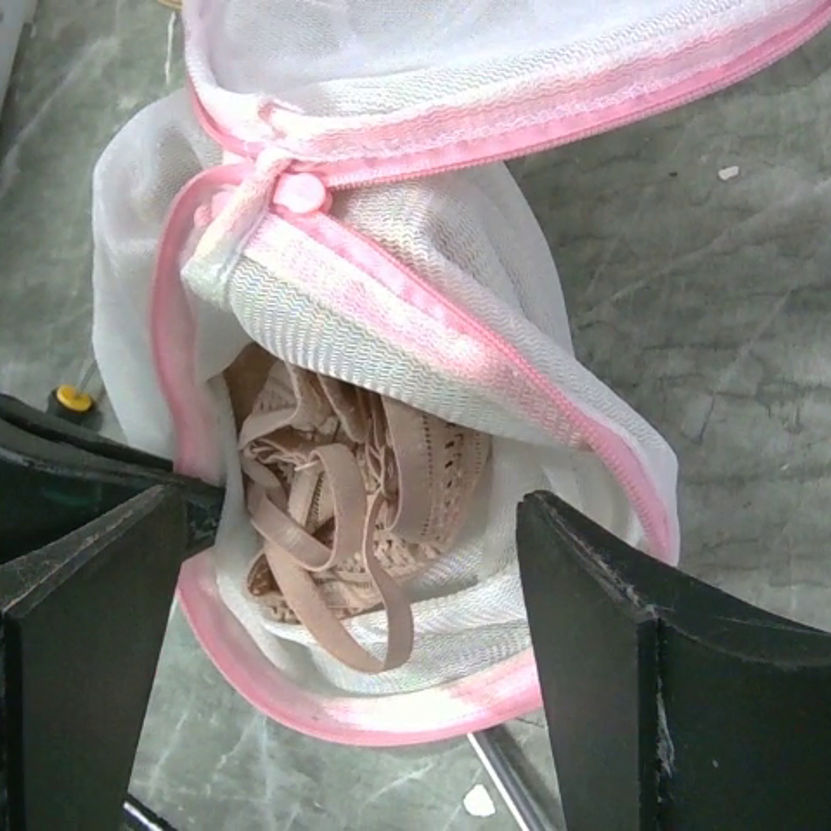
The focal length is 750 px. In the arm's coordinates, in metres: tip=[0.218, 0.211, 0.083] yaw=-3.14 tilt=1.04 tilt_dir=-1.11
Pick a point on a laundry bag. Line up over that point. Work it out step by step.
Laundry bag: at (336, 362)
Going straight down, the gripper lands at: (412, 497)
Gap right in the image: about 0.002 m
Gap up in the image: about 0.028 m
Image right, in the arm's axes = (cos(yaw), sin(yaw)) = (cos(-3.14), sin(-3.14)) = (-1.000, -0.002)
Image up, in the arm's axes = (-sin(yaw), cos(yaw)) = (0.002, -1.000)
Move = gap right * image right + gap up * image up = 0.002 * (-1.000, -0.002) + 0.028 * (0.002, -1.000) = (-0.002, -0.028) m
New position = tip + move = (0.218, 0.211) + (-0.002, -0.028) = (0.216, 0.183) m
Length of the move = sqrt((-0.002)^2 + (-0.028)^2) = 0.028 m
Lined up before the move (within 0.02 m)? 0.028 >= 0.02, so no
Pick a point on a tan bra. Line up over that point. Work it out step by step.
Tan bra: at (362, 471)
Going straight down, the gripper lands at: (412, 497)
Gap right in the image: about -0.018 m
Gap up in the image: about 0.005 m
Image right, in the arm's axes = (cos(yaw), sin(yaw)) = (cos(-3.14), sin(-3.14)) = (-1.000, -0.002)
Image up, in the arm's axes = (-sin(yaw), cos(yaw)) = (0.002, -1.000)
Move = gap right * image right + gap up * image up = -0.018 * (-1.000, -0.002) + 0.005 * (0.002, -1.000) = (0.018, -0.005) m
New position = tip + move = (0.218, 0.211) + (0.018, -0.005) = (0.236, 0.206) m
Length of the move = sqrt(0.018^2 + (-0.005)^2) = 0.019 m
Lined up before the move (within 0.02 m)? 0.019 < 0.02, so yes
